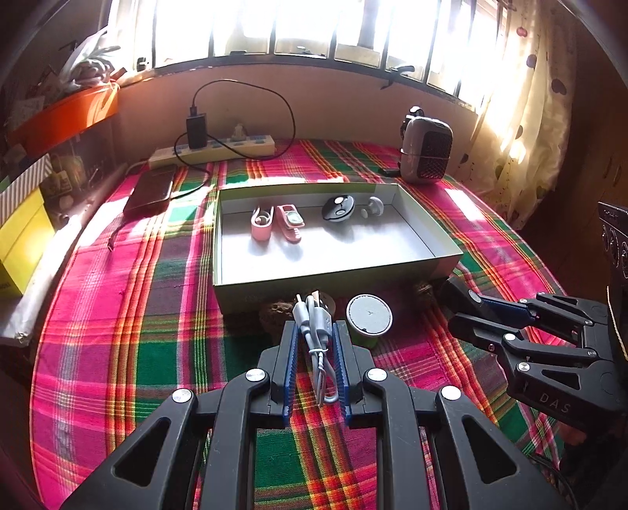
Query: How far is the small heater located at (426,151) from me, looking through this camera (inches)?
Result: 14.3
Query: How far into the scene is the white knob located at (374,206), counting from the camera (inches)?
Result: 11.5
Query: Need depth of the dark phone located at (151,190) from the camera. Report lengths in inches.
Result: 11.4
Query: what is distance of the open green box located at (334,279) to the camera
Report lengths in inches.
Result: 7.3
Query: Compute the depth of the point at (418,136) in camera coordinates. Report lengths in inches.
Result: 13.7
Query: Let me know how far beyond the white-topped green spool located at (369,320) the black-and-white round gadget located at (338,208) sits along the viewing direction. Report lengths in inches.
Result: 4.6
